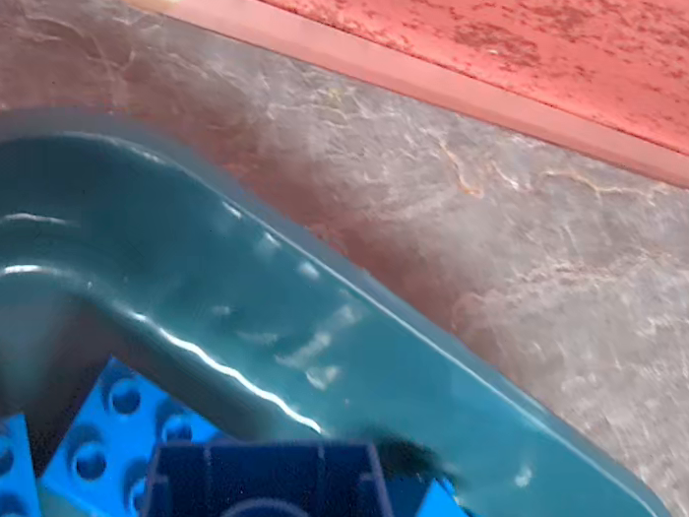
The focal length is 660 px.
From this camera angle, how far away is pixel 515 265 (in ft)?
0.960

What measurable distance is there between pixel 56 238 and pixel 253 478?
9.5 centimetres

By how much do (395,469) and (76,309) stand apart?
109 mm

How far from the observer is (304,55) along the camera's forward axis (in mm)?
262

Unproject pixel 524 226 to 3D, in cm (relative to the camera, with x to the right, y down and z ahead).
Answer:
(7.5, -1.4, 30.1)

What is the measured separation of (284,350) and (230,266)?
0.038 metres

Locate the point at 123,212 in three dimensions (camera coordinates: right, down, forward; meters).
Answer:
(-0.052, -0.010, 0.149)

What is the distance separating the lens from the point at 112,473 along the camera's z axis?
0.157 metres

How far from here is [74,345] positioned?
0.173 metres

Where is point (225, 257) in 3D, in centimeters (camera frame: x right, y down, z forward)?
(-3.0, 0.0, 15.9)

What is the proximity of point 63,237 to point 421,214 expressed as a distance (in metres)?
0.147

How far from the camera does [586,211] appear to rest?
12.96 inches

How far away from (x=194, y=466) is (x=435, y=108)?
0.217 m

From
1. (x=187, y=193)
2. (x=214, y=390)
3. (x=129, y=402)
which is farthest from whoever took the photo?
(x=214, y=390)

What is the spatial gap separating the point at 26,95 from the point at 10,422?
0.091 m

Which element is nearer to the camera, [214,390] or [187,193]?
[187,193]

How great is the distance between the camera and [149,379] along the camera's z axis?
184 mm

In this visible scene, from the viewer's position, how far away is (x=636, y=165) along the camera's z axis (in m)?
0.377

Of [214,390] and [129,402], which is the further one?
[214,390]

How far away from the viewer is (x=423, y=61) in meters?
0.306

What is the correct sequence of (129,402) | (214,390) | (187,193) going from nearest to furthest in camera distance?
1. (187,193)
2. (129,402)
3. (214,390)

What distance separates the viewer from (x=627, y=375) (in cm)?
31.9
